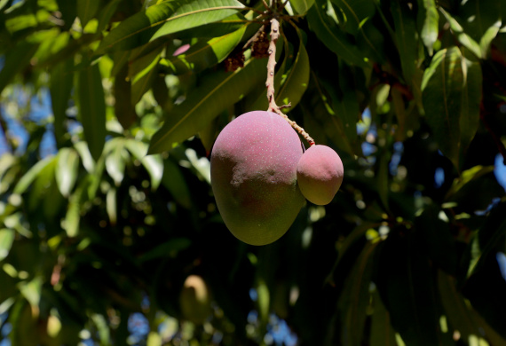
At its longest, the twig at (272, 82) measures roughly 11.2 cm.
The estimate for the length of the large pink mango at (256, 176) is 10.7 cm.
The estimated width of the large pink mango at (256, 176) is 6.7 cm.
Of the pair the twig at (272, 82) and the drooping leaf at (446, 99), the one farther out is the drooping leaf.
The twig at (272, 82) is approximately 0.7 cm in width.
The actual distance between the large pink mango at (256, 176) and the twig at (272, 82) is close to 9.1 cm.
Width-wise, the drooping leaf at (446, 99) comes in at 5.9 cm.
